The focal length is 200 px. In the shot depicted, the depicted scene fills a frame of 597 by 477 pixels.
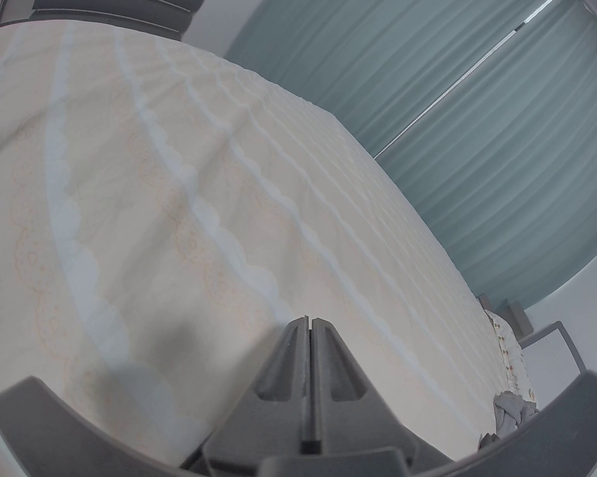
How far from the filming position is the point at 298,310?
5.24 inches

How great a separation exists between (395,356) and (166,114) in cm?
31.3

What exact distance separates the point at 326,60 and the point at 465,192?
1.265 metres

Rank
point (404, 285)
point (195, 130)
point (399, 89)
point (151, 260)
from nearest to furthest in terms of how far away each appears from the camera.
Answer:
1. point (151, 260)
2. point (195, 130)
3. point (404, 285)
4. point (399, 89)

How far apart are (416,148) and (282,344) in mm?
1316

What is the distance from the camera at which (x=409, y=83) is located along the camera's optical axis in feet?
2.916

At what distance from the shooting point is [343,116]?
1147 millimetres

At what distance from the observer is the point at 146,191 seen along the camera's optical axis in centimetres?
10.2

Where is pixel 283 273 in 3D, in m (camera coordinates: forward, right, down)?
(0.142, -0.011, 0.025)

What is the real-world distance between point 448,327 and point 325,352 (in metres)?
0.378

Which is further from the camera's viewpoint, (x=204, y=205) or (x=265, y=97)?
(x=265, y=97)

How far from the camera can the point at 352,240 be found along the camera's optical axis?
0.240 meters

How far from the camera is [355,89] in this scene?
3.430ft

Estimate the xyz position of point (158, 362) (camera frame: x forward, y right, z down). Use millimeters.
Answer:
(68, -59, 53)

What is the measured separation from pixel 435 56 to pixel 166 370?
5.170 ft

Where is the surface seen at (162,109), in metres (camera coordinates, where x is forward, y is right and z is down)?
(0.143, -0.129, -0.116)

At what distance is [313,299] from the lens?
0.483 ft

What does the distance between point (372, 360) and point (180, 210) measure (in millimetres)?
180

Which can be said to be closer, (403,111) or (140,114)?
(140,114)

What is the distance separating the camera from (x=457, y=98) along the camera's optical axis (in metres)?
0.790

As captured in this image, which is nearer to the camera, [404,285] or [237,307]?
[237,307]

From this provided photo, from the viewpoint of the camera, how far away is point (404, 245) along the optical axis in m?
0.385

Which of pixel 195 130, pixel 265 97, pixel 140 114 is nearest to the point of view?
pixel 140 114
